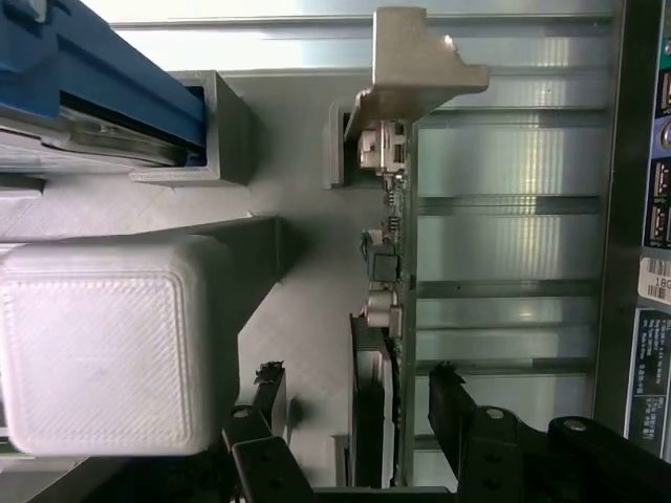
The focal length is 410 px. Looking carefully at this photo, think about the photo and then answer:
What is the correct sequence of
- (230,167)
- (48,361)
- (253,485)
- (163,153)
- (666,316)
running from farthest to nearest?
(666,316), (230,167), (163,153), (253,485), (48,361)

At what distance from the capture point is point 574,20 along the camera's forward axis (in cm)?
18.0

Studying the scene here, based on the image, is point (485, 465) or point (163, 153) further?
point (163, 153)

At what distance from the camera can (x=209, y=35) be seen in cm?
18.4

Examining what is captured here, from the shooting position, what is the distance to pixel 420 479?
21.2 cm

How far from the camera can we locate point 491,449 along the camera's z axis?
0.086 m

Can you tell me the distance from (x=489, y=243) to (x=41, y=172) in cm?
20.6

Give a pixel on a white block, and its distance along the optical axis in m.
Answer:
(106, 346), 0.051 m

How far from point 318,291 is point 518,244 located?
0.097 metres

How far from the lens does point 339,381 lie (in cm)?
20.1

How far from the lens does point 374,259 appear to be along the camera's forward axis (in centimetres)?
12.3

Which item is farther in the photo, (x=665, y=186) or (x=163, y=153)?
(x=665, y=186)

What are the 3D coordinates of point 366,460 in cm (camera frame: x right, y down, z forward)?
(1.0, 6.1, 12.3)

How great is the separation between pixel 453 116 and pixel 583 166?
6.4 centimetres

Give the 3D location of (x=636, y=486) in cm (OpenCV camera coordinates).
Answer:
(5.5, 4.2, 7.5)

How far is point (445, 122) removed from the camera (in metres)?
0.188

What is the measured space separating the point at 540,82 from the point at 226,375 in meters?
0.190

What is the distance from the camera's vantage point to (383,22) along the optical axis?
0.065 metres
